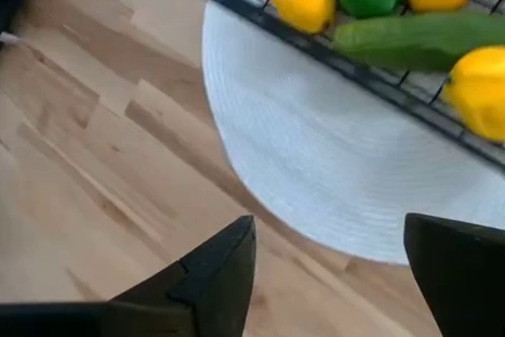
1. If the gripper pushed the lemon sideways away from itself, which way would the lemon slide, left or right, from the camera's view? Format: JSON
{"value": "right"}
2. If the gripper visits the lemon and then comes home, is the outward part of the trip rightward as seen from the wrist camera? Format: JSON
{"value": "yes"}
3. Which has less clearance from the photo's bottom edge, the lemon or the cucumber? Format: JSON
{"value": "the lemon"}
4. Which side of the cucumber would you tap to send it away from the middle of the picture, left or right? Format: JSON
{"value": "left"}
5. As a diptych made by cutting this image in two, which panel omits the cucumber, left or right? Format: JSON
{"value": "left"}
